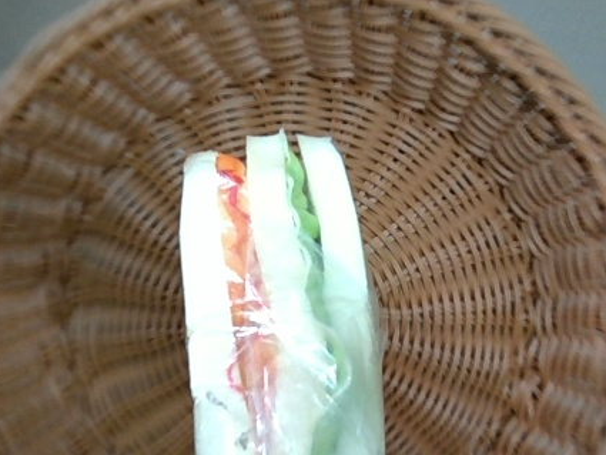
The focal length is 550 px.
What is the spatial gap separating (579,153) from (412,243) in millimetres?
81

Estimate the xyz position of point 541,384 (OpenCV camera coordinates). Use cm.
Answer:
(10.8, 7.1, 24.1)

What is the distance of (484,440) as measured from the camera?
0.820 ft

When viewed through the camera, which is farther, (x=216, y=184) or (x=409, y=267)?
(x=409, y=267)

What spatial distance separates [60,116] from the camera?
0.23m

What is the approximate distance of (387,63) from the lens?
238 millimetres

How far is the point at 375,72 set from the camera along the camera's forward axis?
246mm

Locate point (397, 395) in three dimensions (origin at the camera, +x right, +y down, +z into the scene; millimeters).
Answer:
(44, 79, 255)

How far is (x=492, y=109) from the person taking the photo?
22.7 centimetres

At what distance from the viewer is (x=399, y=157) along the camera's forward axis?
25.1cm

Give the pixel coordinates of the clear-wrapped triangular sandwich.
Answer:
(278, 391)

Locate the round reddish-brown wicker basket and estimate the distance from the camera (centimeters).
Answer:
(506, 193), 24.8 centimeters

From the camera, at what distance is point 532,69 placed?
0.20m

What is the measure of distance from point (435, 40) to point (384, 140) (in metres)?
0.05

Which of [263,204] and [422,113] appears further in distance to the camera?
[422,113]

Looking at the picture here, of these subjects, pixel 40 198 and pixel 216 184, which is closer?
pixel 216 184

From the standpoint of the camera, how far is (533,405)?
0.789ft

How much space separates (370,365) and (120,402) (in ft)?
0.57

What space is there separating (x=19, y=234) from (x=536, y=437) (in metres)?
0.24
